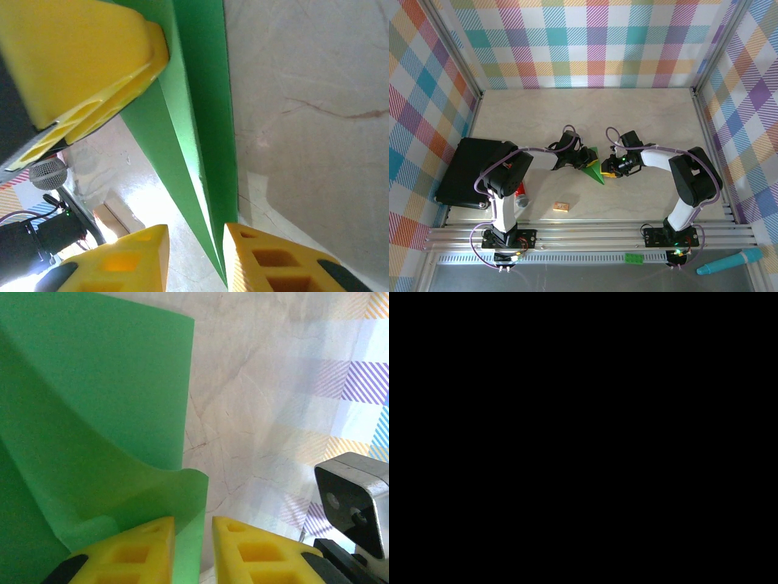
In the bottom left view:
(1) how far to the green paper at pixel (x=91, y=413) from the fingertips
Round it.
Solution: roughly 6 centimetres
